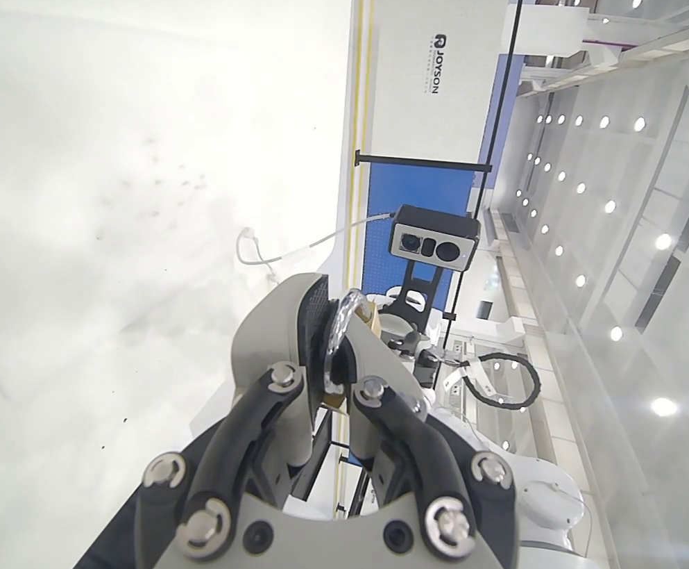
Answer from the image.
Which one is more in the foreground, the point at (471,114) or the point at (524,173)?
the point at (471,114)
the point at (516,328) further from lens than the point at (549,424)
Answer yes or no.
yes
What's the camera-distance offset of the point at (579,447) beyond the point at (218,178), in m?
around 3.82 metres
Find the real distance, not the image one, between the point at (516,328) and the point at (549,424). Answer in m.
around 1.59 metres
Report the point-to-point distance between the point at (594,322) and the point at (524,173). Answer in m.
around 3.35 metres
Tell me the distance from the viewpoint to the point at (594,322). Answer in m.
around 4.48 metres
